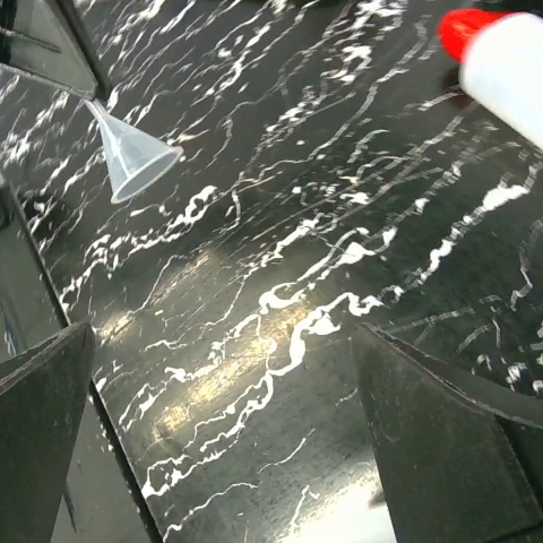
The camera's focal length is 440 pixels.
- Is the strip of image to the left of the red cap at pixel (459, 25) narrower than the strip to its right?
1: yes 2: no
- 2
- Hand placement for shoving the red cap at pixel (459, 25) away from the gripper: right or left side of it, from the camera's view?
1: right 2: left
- 2
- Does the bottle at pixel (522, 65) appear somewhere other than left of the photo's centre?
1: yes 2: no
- 1
